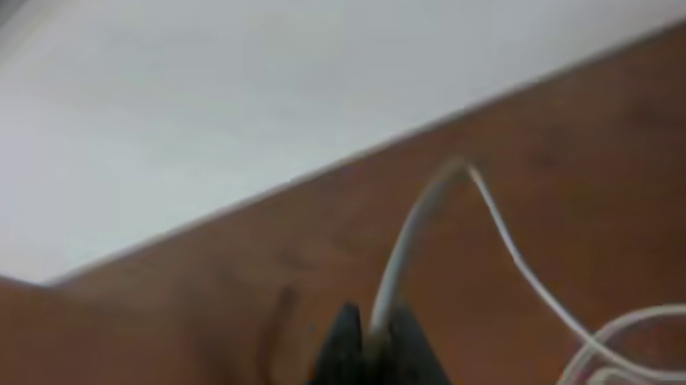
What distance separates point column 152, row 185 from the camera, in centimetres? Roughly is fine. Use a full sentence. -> In camera coordinates, point column 152, row 185 has a depth of 72 cm.
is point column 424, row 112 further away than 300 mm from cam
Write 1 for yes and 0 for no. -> 1
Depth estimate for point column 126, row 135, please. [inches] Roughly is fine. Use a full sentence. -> The depth of point column 126, row 135 is 24 in.
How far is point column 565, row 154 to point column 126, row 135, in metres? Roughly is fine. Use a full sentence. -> The direct distance between point column 565, row 154 and point column 126, row 135 works out to 0.50 m.
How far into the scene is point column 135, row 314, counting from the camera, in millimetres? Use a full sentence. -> Point column 135, row 314 appears at a camera distance of 811 mm.
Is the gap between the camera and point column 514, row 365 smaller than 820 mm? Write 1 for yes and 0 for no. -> 1
